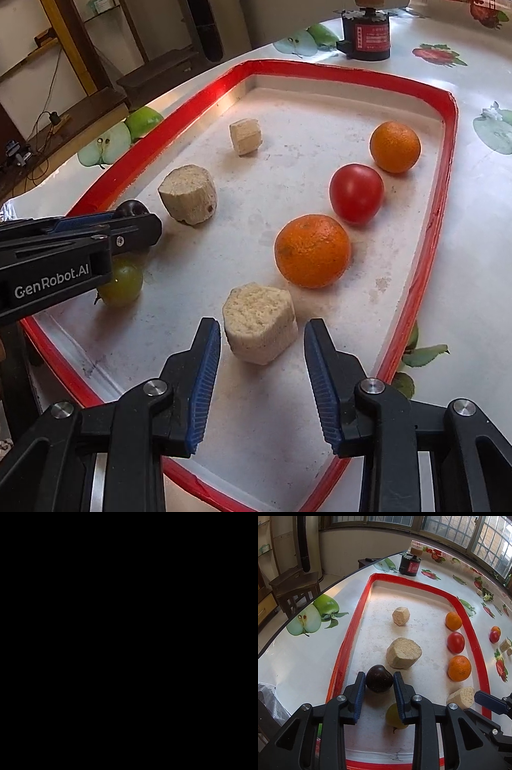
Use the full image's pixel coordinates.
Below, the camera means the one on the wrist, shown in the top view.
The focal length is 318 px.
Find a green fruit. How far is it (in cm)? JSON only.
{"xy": [120, 283], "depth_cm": 15.6}
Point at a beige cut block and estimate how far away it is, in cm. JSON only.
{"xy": [259, 324], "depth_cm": 11.9}
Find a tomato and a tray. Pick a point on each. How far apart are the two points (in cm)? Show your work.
Tomato: pixel (356, 194), depth ≈ 15.9 cm
Tray: pixel (436, 211), depth ≈ 14.9 cm
Offset across the image ≈ 4.4 cm
Depth offset = 15.9 − 14.9 = 1.0 cm
Distance = √(offset across the image² + depth offset²) = √(4.4² + 1.0²) = 4.5 cm
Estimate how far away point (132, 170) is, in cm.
21.7
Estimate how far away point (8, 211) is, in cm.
22.8
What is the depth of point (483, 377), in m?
0.113
